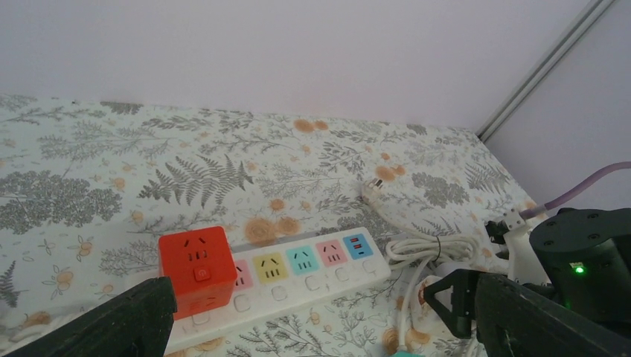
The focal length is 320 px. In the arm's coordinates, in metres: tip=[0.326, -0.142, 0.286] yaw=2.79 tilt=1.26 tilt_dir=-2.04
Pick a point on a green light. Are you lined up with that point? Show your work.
Green light: pixel (578, 268)
Going straight down, the gripper lands: below the picture
Error right in the picture ≈ 0.203 m
Error up in the picture ≈ 0.070 m
Picture right, in the arm's axes = (cos(yaw), sin(yaw)) = (cos(2.79), sin(2.79)) = (-0.939, 0.344)
Picture up, in the arm's axes = (-sin(yaw), cos(yaw)) = (-0.344, -0.939)
Move = error right × picture right + error up × picture up = 0.203 × (-0.939, 0.344) + 0.070 × (-0.344, -0.939) = (-0.215, 0.004) m
Goal = tip + move = (0.326, -0.142) + (-0.215, 0.004) = (0.111, -0.138) m
Length of the move = √((-0.215)² + 0.004²) = 0.215 m
Lined up (within 0.02 m)? 0.215 ≥ 0.02, so no
